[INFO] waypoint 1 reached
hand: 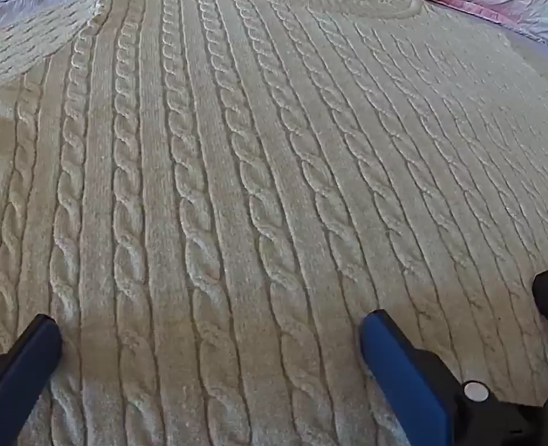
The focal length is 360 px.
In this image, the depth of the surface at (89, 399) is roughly 9.3 cm.
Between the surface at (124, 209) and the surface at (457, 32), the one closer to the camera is the surface at (124, 209).
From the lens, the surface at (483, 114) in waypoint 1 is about 21.1 cm away.
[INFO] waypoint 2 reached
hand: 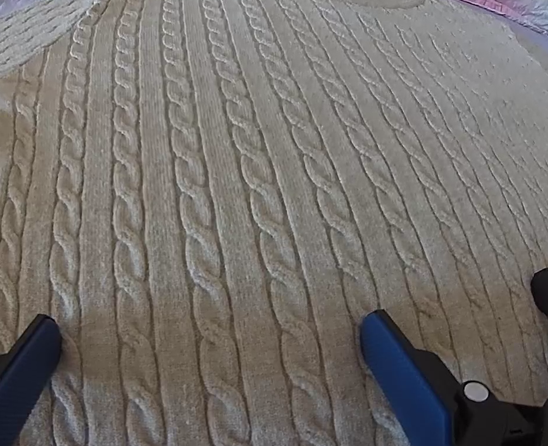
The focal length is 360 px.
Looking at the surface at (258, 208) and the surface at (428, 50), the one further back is the surface at (428, 50).
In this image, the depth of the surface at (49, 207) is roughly 12.7 cm.
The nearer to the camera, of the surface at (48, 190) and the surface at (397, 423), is the surface at (397, 423).
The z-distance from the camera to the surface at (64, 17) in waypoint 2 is 20.9 cm.
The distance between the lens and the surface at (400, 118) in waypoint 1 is 19.1 cm.
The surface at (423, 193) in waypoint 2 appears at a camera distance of 15.7 cm.
